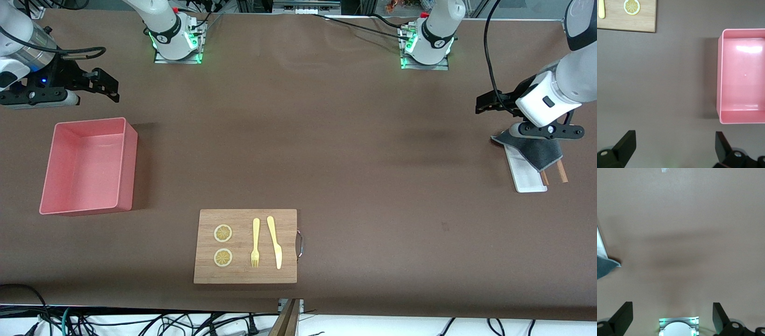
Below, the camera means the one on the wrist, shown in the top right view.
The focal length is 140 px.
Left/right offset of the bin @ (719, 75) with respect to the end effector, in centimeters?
I'd say 13.6 centimeters to the right.
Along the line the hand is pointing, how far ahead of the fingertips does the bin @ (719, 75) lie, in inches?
13.3 inches or so.
